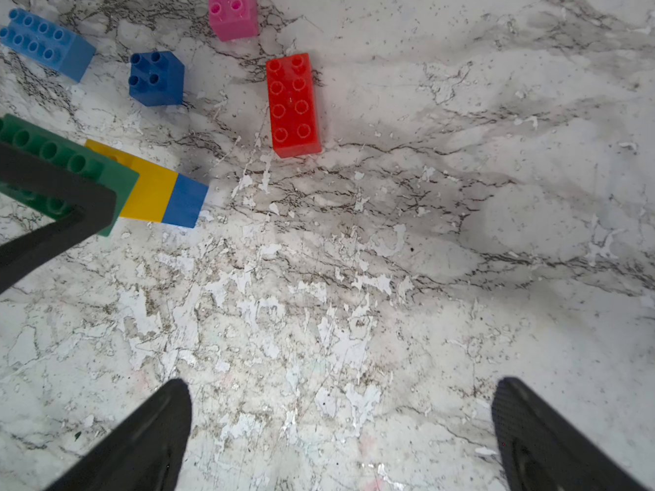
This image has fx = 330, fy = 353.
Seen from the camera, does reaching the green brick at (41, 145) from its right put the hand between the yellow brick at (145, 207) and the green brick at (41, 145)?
Yes.
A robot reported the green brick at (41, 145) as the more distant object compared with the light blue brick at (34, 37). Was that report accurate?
No.
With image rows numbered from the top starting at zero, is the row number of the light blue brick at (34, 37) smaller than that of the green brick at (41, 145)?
Yes.
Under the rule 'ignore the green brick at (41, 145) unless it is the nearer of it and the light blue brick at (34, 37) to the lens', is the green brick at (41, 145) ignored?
No.
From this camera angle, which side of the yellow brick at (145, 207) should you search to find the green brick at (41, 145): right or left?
Left.
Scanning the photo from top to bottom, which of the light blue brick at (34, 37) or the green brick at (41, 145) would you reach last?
The green brick.
